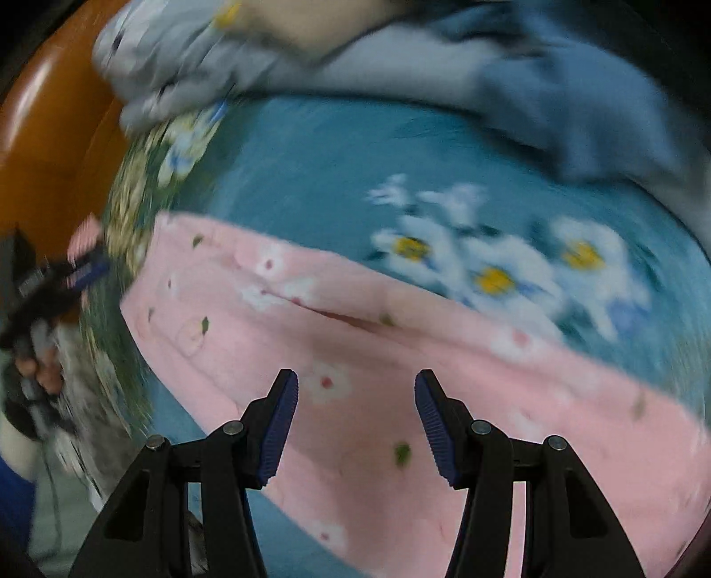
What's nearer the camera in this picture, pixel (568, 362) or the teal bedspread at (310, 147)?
pixel (568, 362)

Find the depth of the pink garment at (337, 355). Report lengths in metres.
0.191

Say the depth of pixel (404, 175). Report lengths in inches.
7.2

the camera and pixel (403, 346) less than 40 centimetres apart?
yep

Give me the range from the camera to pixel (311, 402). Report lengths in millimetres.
193

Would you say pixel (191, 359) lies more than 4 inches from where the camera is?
yep

